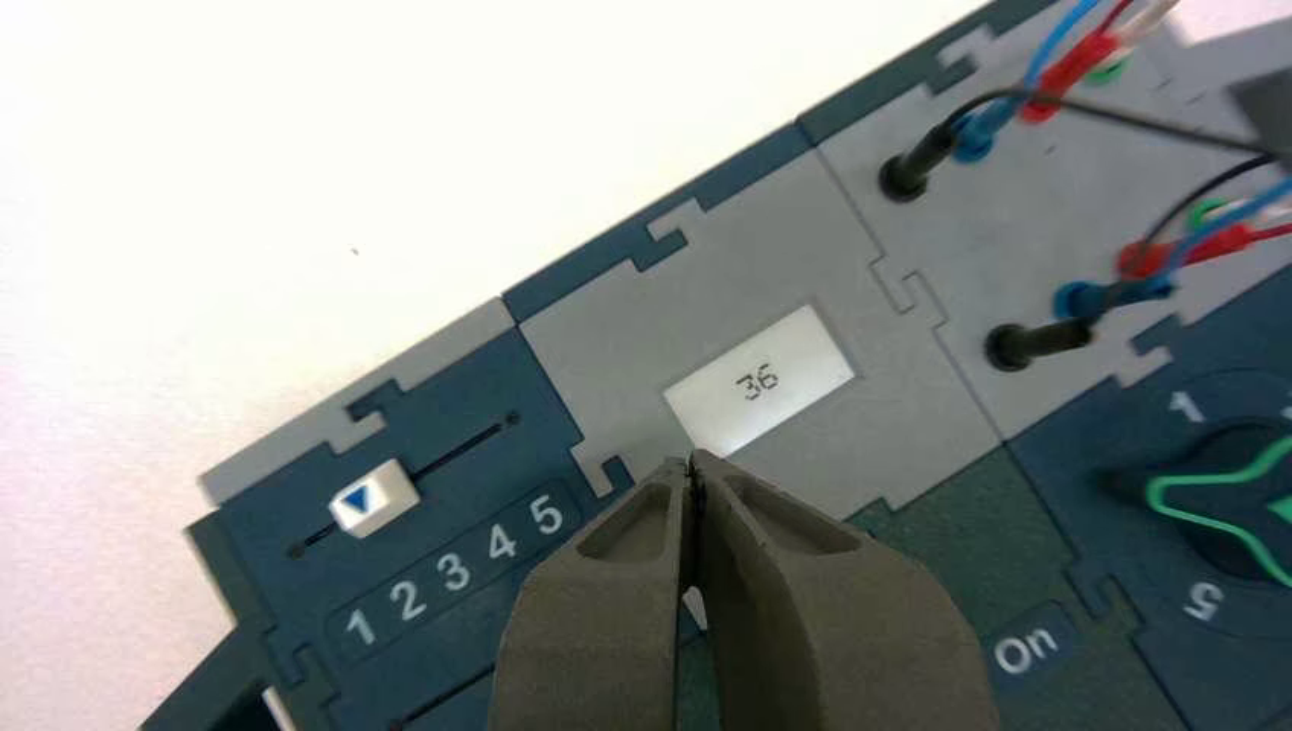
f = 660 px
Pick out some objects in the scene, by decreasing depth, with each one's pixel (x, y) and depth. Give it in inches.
- black cable plug: [902, 178]; 7.2 in
- modular control panel board: [1111, 518]; 7.1 in
- blue cable plug: [1084, 300]; 7.1 in
- black cable plug: [1012, 347]; 7.0 in
- red cable plug: [1093, 49]; 6.3 in
- red cable plug: [1236, 238]; 6.1 in

